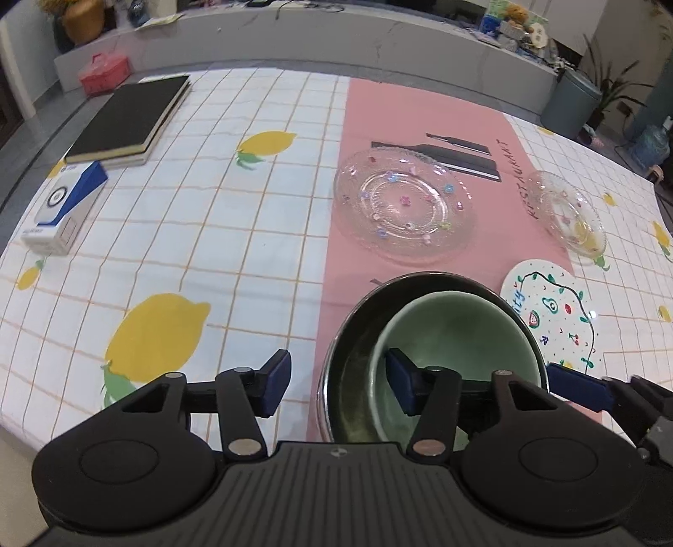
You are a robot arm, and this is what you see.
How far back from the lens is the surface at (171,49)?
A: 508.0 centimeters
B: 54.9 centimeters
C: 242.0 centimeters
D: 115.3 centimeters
D

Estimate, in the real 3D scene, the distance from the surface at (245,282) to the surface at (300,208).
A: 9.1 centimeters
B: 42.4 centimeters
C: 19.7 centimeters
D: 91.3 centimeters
A

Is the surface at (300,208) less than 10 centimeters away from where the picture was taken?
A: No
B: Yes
A

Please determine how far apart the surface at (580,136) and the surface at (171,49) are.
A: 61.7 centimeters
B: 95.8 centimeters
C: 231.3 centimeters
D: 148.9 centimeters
C

